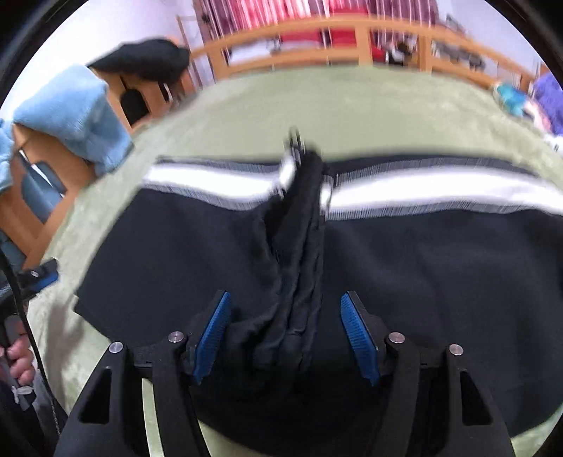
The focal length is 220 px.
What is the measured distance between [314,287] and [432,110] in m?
0.490

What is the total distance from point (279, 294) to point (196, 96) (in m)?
1.005

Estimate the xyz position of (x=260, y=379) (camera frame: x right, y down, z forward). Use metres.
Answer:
(-0.015, 0.078, 0.104)

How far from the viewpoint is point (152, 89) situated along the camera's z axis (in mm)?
644

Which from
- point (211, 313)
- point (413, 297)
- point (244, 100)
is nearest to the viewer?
point (211, 313)

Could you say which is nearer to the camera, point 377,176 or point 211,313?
point 211,313

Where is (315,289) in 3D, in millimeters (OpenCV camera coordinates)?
(18, 31, 133)

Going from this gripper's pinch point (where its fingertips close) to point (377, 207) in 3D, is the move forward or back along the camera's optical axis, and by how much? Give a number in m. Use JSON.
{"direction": "forward", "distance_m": 0.029}

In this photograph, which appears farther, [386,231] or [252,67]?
[252,67]

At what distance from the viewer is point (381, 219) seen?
0.507 feet

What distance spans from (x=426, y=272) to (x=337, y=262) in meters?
0.062

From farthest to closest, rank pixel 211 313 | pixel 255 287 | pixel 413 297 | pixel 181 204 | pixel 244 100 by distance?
1. pixel 244 100
2. pixel 181 204
3. pixel 255 287
4. pixel 413 297
5. pixel 211 313

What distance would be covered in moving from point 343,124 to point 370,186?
0.732 ft

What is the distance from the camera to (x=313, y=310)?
124mm

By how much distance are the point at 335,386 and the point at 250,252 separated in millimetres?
106

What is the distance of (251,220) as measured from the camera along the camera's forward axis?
0.168 meters

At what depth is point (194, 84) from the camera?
846mm

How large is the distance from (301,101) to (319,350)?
1.669ft

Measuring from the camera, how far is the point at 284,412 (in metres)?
0.091

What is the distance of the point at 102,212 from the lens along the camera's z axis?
335 mm

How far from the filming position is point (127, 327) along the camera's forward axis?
0.139 metres

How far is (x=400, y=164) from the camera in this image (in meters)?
0.168

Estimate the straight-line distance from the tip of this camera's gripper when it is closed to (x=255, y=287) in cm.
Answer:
2.5

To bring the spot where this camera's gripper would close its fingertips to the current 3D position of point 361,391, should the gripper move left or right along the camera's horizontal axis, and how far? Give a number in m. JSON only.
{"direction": "right", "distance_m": 0.039}

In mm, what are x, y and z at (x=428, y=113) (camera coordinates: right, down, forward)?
(303, -272, 333)

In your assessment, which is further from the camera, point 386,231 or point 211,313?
point 386,231

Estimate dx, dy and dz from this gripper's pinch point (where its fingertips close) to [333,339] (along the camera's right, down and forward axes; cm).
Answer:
(2.6, 2.0, -1.7)
